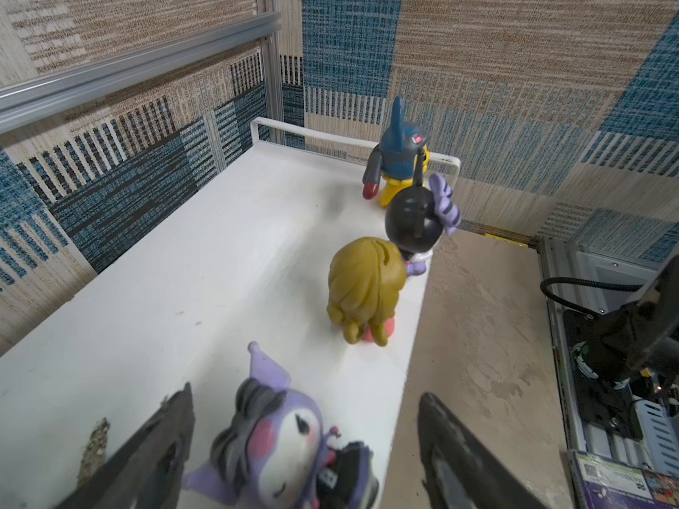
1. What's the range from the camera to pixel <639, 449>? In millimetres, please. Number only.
461
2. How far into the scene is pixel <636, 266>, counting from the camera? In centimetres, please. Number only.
71
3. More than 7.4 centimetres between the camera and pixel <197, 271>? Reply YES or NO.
YES
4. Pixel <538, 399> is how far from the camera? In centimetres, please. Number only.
50
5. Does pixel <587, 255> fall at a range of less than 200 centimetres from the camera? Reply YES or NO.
YES
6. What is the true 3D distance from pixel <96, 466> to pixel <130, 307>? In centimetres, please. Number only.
8
